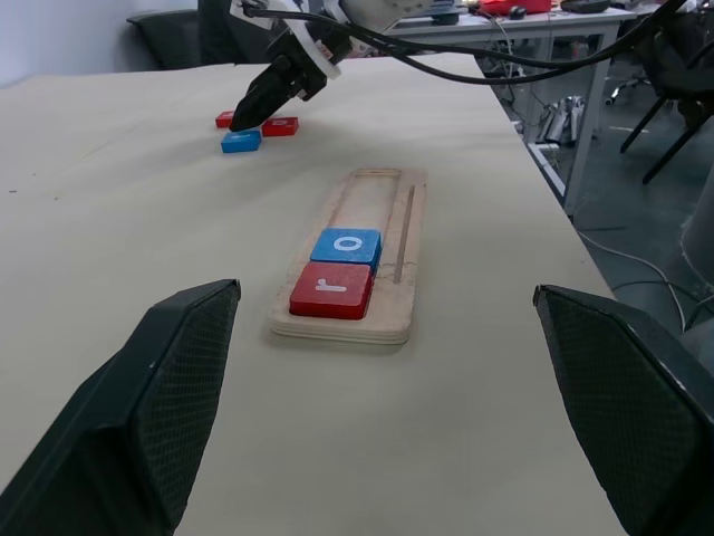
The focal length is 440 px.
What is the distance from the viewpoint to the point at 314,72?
0.369m

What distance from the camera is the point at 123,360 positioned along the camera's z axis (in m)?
0.063

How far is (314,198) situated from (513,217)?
125 mm

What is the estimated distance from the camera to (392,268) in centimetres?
20.2

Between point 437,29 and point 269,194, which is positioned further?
point 437,29

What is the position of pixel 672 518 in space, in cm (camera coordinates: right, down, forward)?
(4.5, 3.5, 6.2)

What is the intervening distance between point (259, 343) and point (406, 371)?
6.2 centimetres

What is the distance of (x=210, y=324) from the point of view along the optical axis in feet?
0.269

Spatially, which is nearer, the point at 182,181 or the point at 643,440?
the point at 643,440

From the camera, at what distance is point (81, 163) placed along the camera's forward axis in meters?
0.375

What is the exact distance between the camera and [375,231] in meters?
0.221

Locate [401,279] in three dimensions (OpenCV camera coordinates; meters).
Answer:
(0.020, 0.003, 0.194)

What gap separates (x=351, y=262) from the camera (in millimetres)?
200

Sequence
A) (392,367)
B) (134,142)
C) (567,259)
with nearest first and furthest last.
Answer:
(392,367) < (567,259) < (134,142)

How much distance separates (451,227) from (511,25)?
1180mm

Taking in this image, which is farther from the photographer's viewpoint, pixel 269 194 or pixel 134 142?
pixel 134 142

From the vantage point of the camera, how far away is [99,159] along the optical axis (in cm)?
38.2

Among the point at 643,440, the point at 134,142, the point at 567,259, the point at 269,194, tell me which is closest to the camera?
the point at 643,440

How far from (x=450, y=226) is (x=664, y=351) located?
0.184 meters

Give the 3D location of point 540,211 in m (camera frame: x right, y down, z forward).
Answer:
(0.108, -0.035, 0.254)

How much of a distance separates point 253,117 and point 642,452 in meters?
0.376

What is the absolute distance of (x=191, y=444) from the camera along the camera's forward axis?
2.86 inches
